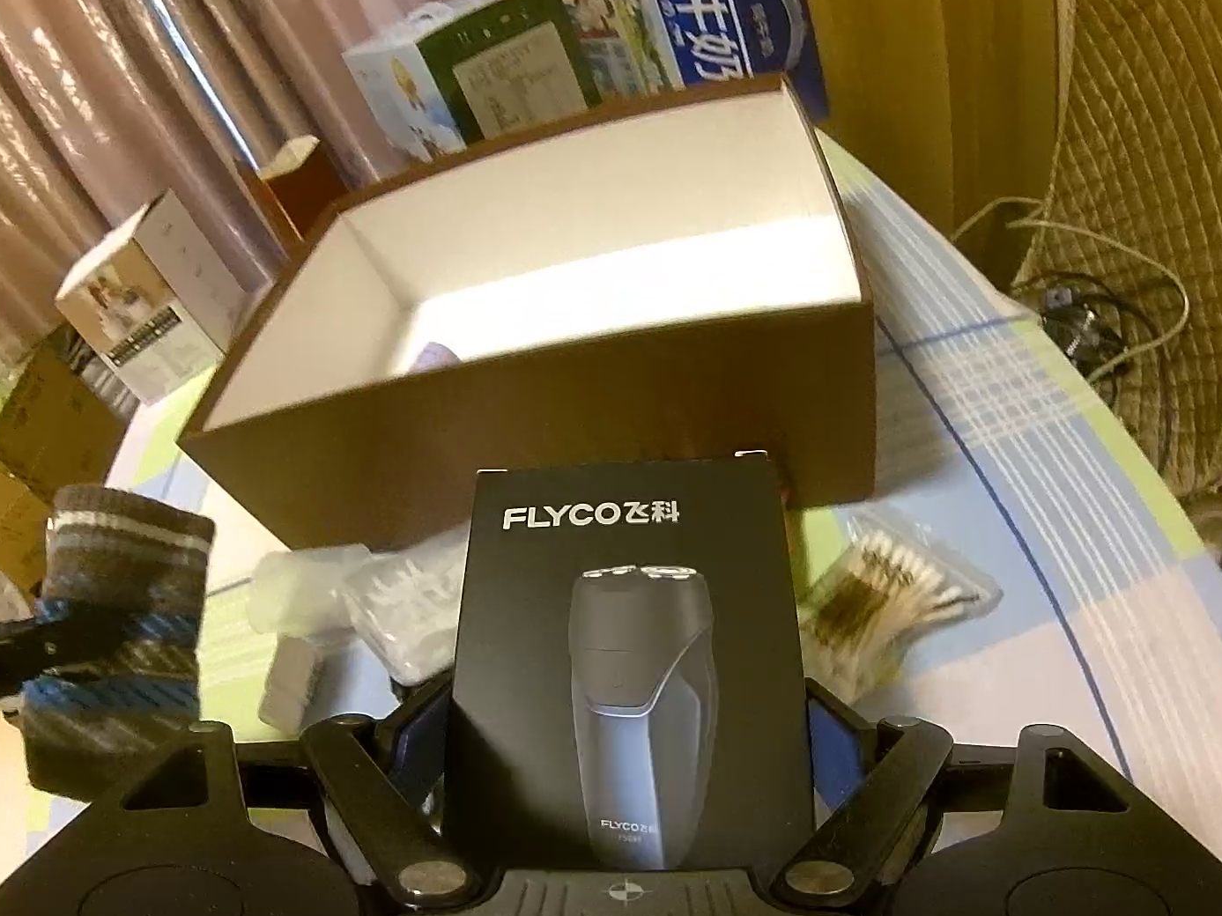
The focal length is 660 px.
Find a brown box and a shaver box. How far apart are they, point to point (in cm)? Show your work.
Brown box: pixel (638, 280), depth ≈ 43.0 cm
Shaver box: pixel (628, 705), depth ≈ 12.1 cm
Gap in the image plane ≈ 20.4 cm
Depth gap = 43.0 - 12.1 = 30.9 cm
Straight-line distance = sqrt(gap in the image plane^2 + depth gap^2) = sqrt(20.4^2 + 30.9^2) = 37.0 cm
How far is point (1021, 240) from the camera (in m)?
0.764
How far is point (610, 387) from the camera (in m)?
0.242
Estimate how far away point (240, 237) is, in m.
1.256
